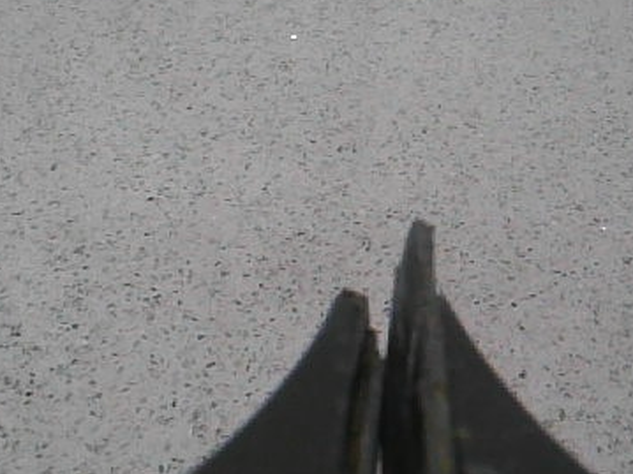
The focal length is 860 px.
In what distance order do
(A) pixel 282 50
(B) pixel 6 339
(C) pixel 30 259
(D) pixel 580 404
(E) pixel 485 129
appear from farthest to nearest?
1. (A) pixel 282 50
2. (E) pixel 485 129
3. (C) pixel 30 259
4. (B) pixel 6 339
5. (D) pixel 580 404

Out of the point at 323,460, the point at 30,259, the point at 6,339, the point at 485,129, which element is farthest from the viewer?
the point at 485,129

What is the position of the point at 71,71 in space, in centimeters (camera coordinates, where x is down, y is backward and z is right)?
(-8.4, -44.6, -12.3)

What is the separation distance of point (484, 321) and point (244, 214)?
0.368 ft

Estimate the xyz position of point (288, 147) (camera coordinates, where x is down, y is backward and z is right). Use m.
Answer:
(-0.042, -0.407, -0.013)

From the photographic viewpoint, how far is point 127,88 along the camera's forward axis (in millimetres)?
436

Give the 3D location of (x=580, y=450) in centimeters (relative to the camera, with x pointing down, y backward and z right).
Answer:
(7.2, -29.6, 9.0)

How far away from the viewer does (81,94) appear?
432 millimetres

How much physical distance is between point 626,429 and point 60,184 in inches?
9.88

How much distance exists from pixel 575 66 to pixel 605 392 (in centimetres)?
21.2

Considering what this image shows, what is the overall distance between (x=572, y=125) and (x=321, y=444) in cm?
36.9

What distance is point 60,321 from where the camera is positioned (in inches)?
13.18

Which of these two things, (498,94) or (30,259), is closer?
(30,259)

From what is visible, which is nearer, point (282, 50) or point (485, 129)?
point (485, 129)

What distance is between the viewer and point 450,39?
0.475 m

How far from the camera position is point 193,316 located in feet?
1.103

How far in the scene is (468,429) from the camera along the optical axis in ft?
0.276

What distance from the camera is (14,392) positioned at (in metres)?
0.314

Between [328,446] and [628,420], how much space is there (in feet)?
0.826

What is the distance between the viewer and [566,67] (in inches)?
18.01

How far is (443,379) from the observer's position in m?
0.094

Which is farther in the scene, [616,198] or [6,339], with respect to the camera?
[616,198]

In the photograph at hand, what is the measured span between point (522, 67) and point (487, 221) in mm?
125
